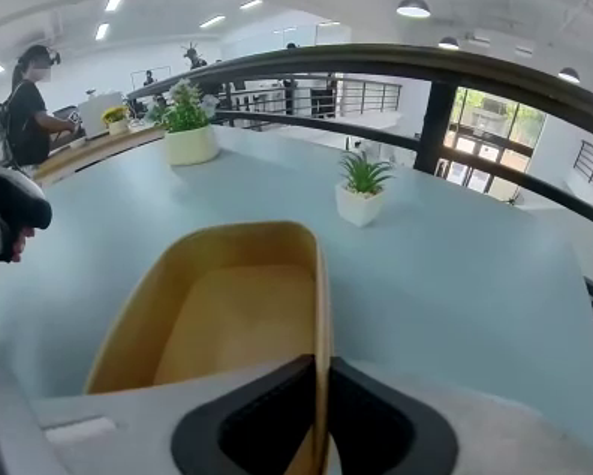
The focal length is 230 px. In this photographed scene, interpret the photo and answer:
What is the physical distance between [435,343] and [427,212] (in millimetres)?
221

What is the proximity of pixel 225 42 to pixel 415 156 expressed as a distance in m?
5.985

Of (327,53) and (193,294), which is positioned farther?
(327,53)

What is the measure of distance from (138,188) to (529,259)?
69.1 centimetres

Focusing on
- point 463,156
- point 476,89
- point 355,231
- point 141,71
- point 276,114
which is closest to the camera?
point 355,231

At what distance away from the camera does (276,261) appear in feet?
0.616

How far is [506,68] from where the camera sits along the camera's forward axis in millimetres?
268

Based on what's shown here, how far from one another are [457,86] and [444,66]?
0.181ft

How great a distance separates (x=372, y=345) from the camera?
158 mm

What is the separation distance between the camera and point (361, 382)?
0.243 ft

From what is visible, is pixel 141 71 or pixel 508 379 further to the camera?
pixel 141 71

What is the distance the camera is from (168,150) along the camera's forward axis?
50.2 centimetres

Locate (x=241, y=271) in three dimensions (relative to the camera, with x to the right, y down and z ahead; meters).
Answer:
(-0.047, 0.029, 0.192)

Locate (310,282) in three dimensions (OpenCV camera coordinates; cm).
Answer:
(1.1, 3.5, 17.6)

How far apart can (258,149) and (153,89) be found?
60.33 inches

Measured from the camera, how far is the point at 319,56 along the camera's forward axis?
535 millimetres

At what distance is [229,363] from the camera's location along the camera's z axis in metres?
0.151

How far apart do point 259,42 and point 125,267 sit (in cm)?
598.1

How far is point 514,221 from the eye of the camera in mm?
288

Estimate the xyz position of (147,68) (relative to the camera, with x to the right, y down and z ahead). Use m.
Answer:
(-3.270, -3.594, 3.826)

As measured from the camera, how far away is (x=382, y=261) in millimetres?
231

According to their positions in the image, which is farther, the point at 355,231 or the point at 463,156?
the point at 463,156

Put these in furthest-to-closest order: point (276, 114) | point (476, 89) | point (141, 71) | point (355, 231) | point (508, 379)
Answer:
point (141, 71)
point (276, 114)
point (476, 89)
point (355, 231)
point (508, 379)
